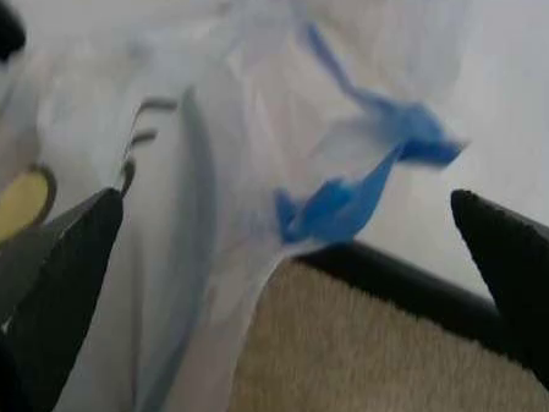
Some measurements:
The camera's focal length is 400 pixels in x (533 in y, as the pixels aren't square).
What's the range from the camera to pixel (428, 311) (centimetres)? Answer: About 46.2 cm.
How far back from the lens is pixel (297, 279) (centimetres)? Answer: It's about 46.4 cm away.
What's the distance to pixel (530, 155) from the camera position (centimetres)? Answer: I'd estimate 35.0 cm.
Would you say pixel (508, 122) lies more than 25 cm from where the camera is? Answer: yep
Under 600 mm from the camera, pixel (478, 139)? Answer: yep
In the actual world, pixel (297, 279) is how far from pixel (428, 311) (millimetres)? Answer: The distance is about 148 mm.
